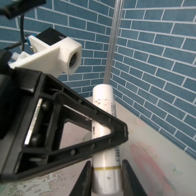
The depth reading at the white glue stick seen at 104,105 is 0.108 m.
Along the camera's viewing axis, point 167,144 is 0.445 m out.
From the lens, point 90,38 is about 0.611 m away.
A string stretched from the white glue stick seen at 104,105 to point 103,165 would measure 0.048 m.
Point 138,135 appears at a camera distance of 0.470 m.
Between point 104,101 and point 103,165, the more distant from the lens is point 104,101.
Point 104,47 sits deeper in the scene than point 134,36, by 0.107 m.
